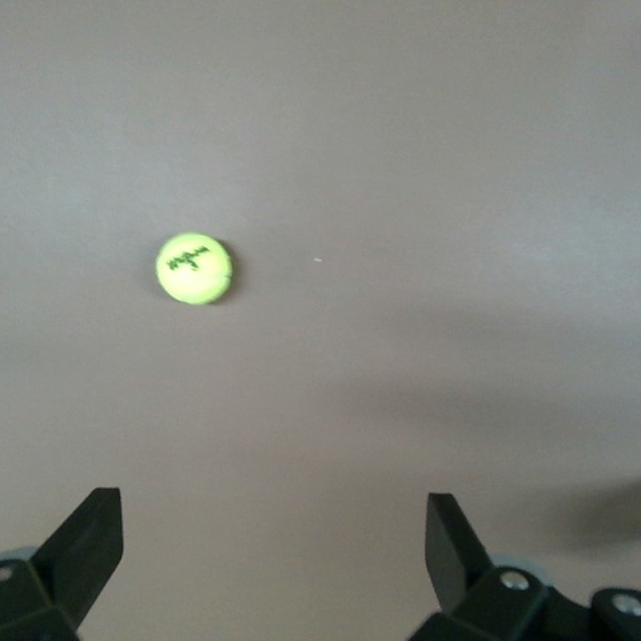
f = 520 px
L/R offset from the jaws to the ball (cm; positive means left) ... 9.5
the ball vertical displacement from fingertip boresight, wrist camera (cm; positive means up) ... 9.0
